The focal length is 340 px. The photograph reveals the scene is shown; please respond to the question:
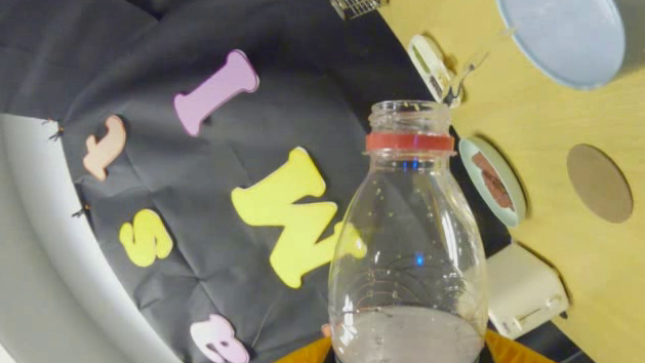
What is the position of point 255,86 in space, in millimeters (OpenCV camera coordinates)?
(-200, -307, 917)

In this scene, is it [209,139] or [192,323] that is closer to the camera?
[209,139]

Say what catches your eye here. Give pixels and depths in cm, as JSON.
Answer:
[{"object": "bottle", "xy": [409, 284], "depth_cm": 9.2}]

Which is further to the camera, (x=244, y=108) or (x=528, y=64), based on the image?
(x=244, y=108)

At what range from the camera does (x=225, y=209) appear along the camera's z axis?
39.38 inches

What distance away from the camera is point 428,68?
0.624m

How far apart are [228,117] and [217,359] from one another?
3.403ft

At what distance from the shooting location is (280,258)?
3.169 ft

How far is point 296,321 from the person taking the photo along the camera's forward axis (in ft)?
3.243

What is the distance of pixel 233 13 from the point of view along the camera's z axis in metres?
0.914

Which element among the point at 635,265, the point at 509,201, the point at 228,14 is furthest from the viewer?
the point at 228,14

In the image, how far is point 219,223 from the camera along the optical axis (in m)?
1.013

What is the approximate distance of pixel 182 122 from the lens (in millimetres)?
1006

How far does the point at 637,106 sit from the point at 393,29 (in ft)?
2.137

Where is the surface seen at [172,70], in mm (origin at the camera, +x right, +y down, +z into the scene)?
(-522, -423, 996)

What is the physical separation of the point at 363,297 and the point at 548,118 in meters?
0.396

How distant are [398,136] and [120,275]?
153.7cm

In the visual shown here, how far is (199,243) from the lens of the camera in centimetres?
105.2
